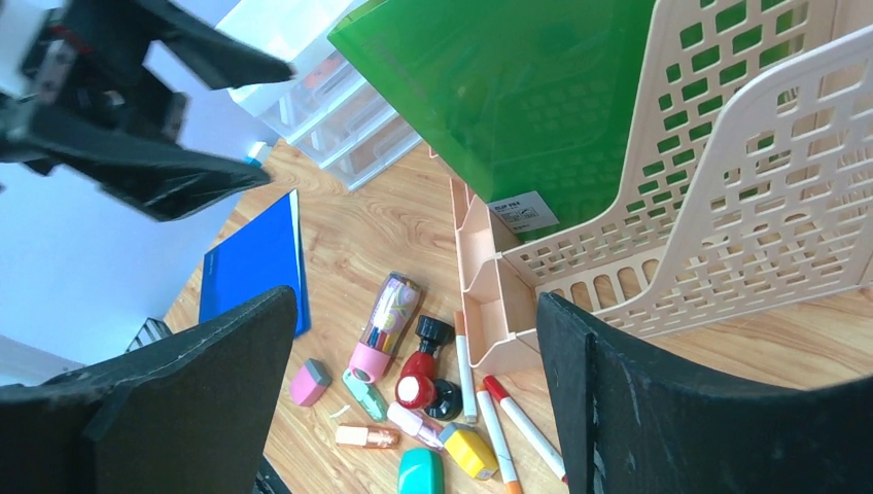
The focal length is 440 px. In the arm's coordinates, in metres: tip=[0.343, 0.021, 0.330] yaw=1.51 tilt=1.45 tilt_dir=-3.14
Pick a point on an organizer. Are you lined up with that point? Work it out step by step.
Organizer: pixel (768, 149)
Where the gripper would land, going straight down: (609, 432)
Error right in the image ≈ 0.132 m
Error up in the image ≈ 0.078 m
Image right, in the arm's axes = (cos(yaw), sin(yaw)) = (cos(1.51), sin(1.51)) = (0.061, 0.998)
Image up, in the arm's axes = (-sin(yaw), cos(yaw)) = (-0.998, 0.061)
Move = error right × image right + error up × image up = 0.132 × (0.061, 0.998) + 0.078 × (-0.998, 0.061) = (-0.070, 0.136) m
Goal = tip + move = (0.343, 0.021) + (-0.070, 0.136) = (0.273, 0.157) m
Length of the move = √((-0.070)² + 0.136²) = 0.153 m
Lined up (within 0.02 m)? 0.153 ≥ 0.02, so no
